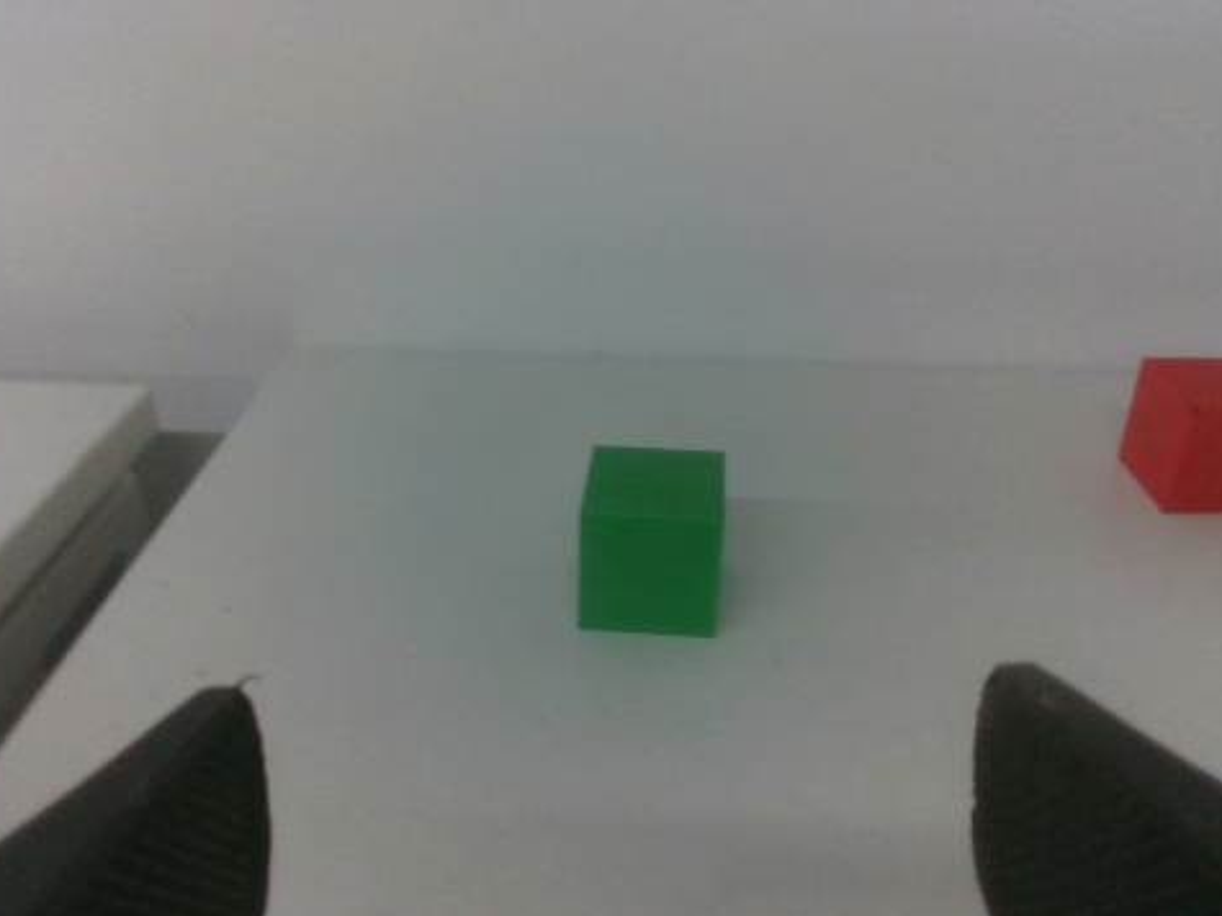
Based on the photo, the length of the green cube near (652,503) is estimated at 0.07m.
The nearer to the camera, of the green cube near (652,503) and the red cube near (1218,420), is the green cube.
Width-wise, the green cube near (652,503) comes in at 0.05m.
